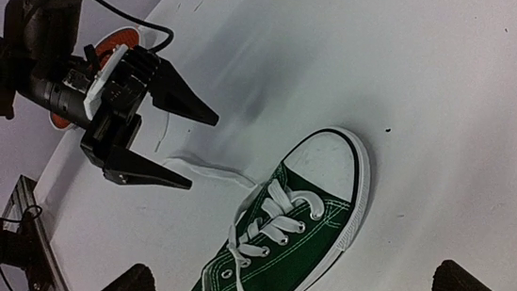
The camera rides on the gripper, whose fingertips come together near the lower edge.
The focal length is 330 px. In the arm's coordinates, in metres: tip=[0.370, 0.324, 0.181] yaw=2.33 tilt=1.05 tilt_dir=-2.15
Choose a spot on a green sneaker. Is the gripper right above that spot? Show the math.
Green sneaker: pixel (299, 220)
Spot straight below the gripper: (381, 285)
Offset right in the picture ≈ -0.056 m
Offset up in the picture ≈ 0.054 m
Picture right, in the arm's axes = (cos(yaw), sin(yaw)) = (cos(2.33), sin(2.33)) = (-0.688, 0.725)
Picture up, in the arm's axes = (-sin(yaw), cos(yaw)) = (-0.725, -0.688)
Move = offset right * picture right + offset up * picture up = -0.056 * (-0.688, 0.725) + 0.054 * (-0.725, -0.688) = (-0.001, -0.078) m
Goal = tip + move = (0.370, 0.324) + (-0.001, -0.078) = (0.369, 0.246) m
Length of the move = sqrt((-0.001)^2 + (-0.078)^2) = 0.078 m
Lined up (within 0.02 m)? 0.078 >= 0.02, so no
